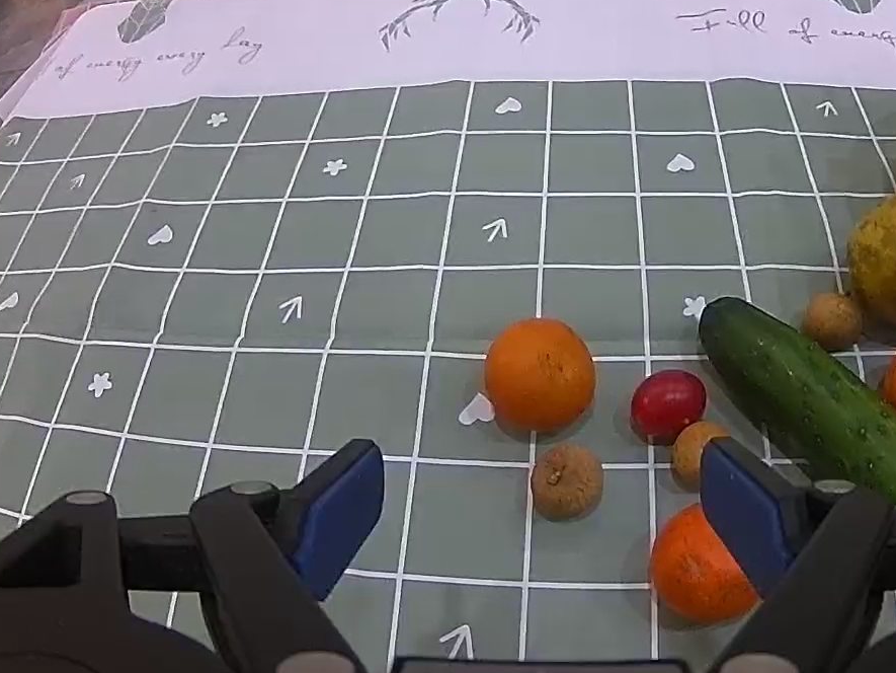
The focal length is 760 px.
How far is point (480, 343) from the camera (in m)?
0.34
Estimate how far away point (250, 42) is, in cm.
51.9
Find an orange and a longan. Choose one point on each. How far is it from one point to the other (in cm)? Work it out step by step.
Orange: at (700, 565), depth ≈ 23.7 cm
Longan: at (568, 480), depth ≈ 27.2 cm
Difference in the image plane ≈ 4.9 cm
Depth difference = 27.2 - 23.7 = 3.5 cm
Distance = √(difference in the image plane² + depth difference²) = √(4.9² + 3.5²) = 6.0 cm
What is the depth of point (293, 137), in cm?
44.1
